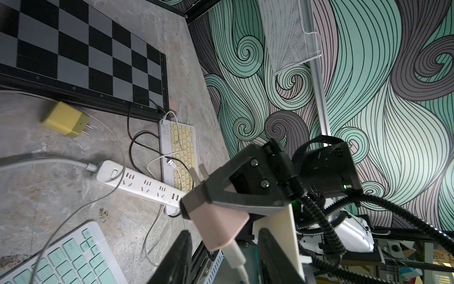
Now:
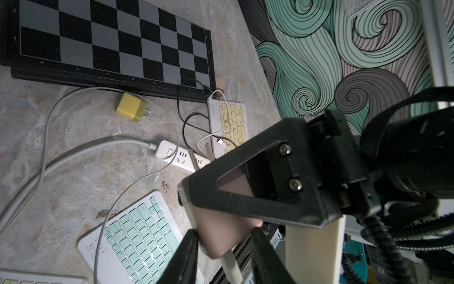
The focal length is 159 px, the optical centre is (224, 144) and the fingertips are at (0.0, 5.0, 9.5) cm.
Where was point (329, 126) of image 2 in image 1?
[273, 148]
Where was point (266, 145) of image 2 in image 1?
[244, 160]
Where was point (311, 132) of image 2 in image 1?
[265, 152]
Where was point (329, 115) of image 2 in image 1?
[273, 142]
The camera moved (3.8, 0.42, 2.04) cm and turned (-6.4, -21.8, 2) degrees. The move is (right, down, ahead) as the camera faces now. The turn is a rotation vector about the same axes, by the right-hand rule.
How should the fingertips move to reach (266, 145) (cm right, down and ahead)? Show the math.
Match in image 1: (244, 160)
Lens distortion: small
Without the rotation = (244, 160) rotated by (6.4, 21.8, -2) degrees = (312, 141)
Parallax in x = 312 - 266 = 46 px
Pixels from centre = 312 - 224 = 88 px
Depth = (focal length * move right - pixels from centre * move ahead) / parallax = (159 * 3.8 - 88 * 2.04) / 46 = (604.2 - 179.52) / 46 = 424.68 / 46 = 9.2 cm
Right of the camera = (x - centre x) * depth / focal length = (266 - 224) * 9.2 / 159 = 2.4 cm
Down from the camera = (y - centre y) * depth / focal length = (145 - 144) * 9.2 / 159 = 0.1 cm
From the fingertips = (right, down, depth) - fingertips = (2.4, 0.1, 9.2) - (0.0, 5.0, 9.5) = (2.4, -4.9, -0.3) cm
Between the fingers? no
